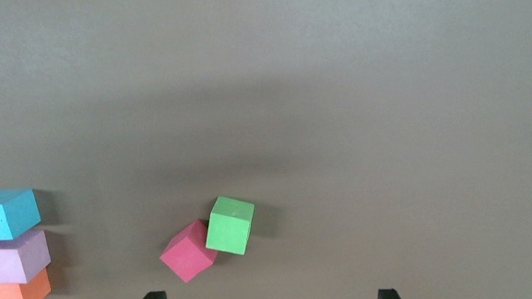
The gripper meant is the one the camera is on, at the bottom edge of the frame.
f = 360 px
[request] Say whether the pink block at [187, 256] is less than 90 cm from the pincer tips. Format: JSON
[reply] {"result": true}
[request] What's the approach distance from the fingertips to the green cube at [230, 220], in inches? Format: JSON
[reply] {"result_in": 14.0}
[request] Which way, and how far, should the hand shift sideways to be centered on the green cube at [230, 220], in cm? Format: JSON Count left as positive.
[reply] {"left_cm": 8.3}
